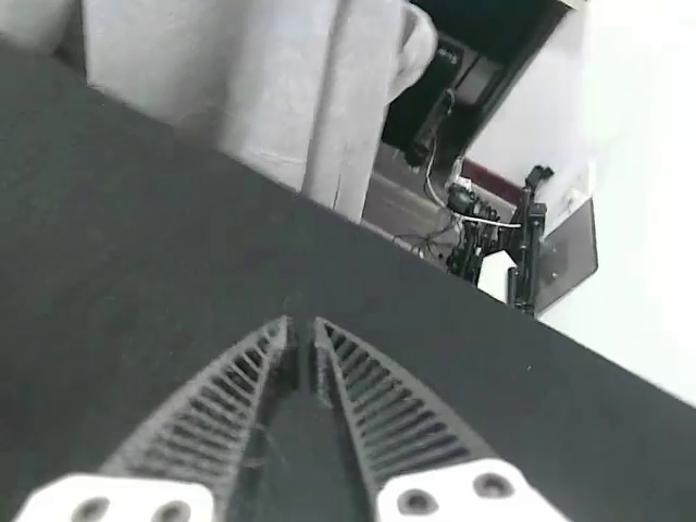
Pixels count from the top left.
Let me know the depth of the spot at (145, 239). (in meters)
0.349 meters

What's the camera's distance to the spot at (450, 393)? (in meters)
0.340 meters

How far is the spot at (137, 54) from me, looking through this camera? (in meters)
0.528 meters

Depth to the spot at (230, 334), please. (in meters)
0.322 meters

Report the depth value at the spot at (194, 233). (in meters)
0.364 meters

